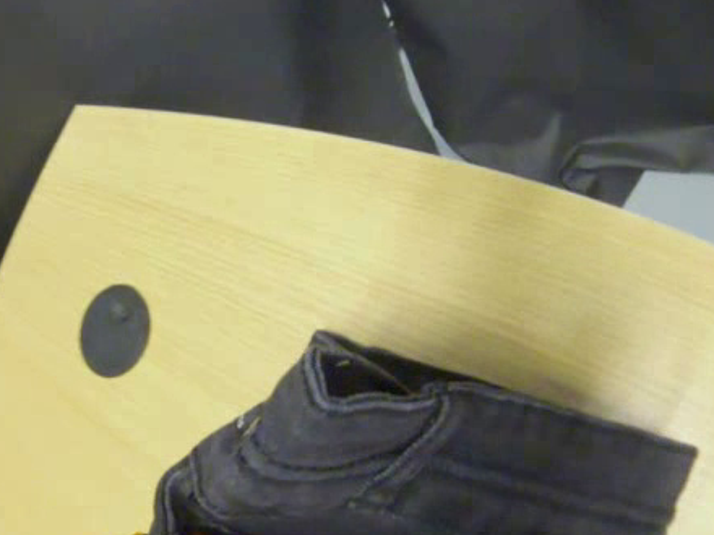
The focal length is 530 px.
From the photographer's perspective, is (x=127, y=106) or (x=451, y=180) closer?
(x=451, y=180)

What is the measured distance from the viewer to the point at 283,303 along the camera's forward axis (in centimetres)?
24.8

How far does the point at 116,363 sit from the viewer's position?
0.268 m

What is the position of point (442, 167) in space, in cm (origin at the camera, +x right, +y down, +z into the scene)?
(4.3, -5.4, 24.6)

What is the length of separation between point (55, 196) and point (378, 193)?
0.235 meters

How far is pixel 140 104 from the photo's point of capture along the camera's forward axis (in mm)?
382

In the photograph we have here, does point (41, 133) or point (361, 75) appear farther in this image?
point (361, 75)

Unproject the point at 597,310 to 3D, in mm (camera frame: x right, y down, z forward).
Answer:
(104, 16, 203)

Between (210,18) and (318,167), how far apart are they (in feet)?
0.792

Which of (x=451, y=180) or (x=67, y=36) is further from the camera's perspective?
(x=67, y=36)

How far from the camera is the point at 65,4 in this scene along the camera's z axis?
0.286 m

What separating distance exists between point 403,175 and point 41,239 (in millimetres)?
253

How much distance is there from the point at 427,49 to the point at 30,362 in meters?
0.720

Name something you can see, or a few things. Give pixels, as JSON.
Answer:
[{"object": "denim", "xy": [435, 506]}]

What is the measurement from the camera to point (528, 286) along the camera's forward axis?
0.216m

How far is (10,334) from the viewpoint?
0.303 meters

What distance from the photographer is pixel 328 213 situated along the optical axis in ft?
0.840

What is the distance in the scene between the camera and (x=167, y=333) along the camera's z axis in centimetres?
26.3
